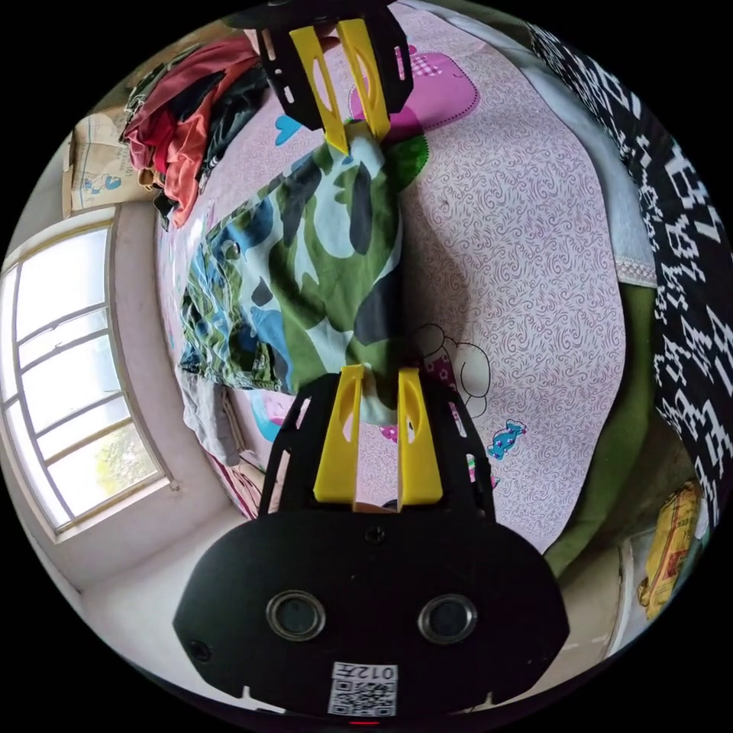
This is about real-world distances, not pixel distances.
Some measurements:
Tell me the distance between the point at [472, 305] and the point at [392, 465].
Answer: Around 21.5 centimeters.
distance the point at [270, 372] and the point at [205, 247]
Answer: Around 29.0 centimeters.
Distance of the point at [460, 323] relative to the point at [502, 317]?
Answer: Around 3.3 centimeters.
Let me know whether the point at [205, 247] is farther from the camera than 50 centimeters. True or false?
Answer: False.
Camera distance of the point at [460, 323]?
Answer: Around 16.0 centimeters.
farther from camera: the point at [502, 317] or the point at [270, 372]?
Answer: The point at [270, 372].
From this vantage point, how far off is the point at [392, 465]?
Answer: Around 26.7 centimeters.
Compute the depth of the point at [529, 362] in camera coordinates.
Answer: Around 13.8 centimeters.
